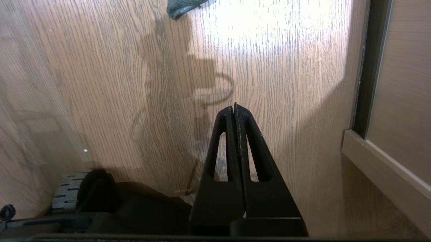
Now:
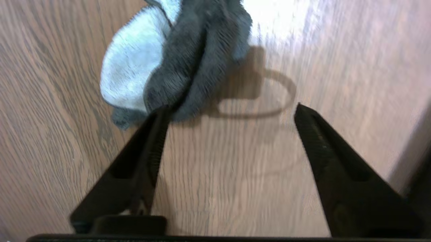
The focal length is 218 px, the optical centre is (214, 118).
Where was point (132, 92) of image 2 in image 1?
out of view
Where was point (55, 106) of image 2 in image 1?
[129, 14]
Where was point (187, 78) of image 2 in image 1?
out of view
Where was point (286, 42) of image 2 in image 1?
out of view
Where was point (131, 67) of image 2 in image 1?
out of view
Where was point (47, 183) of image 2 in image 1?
[118, 82]
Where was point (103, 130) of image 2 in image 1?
[158, 29]
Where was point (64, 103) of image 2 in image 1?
[135, 11]
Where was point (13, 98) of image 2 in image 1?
[105, 11]
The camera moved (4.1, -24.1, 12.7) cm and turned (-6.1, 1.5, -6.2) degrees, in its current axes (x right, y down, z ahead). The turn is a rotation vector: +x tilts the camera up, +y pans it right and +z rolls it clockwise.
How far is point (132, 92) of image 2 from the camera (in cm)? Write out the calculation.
In image 1: out of view, so can't triangulate
Depth ≈ 21.1 cm
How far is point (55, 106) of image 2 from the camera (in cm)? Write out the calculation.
In image 1: (129, 14)
Lens distortion: small
Corrected for the turn = (129, 14) rotated by (6.1, -1.5, 6.2) degrees = (131, -27)
Parallax in y = -27 - 106 = -133 px
Pixels from centre = -27 - 118 = -145 px
Depth = (focal length × move down - pixels from centre × move ahead) / parallax = (218 × (-24.1) - (-145) × 12.7) / (-133) = (-5253.8 - (-1841.5)) / (-133) = -3412.3 / (-133) = 25.7 cm
